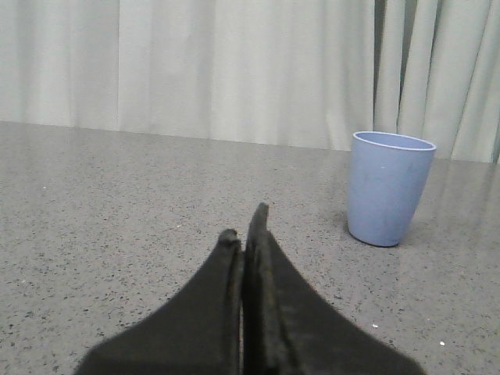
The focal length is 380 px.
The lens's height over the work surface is 17.1 cm.
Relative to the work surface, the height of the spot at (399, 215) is 3.8 cm.
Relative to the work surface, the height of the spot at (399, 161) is 9.4 cm.
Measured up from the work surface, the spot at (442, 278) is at 0.0 cm.
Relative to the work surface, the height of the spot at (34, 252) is 0.0 cm.
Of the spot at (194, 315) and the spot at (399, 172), the spot at (194, 315) is higher.
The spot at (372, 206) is 4.4 cm above the work surface.
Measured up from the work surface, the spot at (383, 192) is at 6.1 cm.
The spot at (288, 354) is 12.6 cm above the work surface.
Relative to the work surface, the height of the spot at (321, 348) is 12.7 cm.
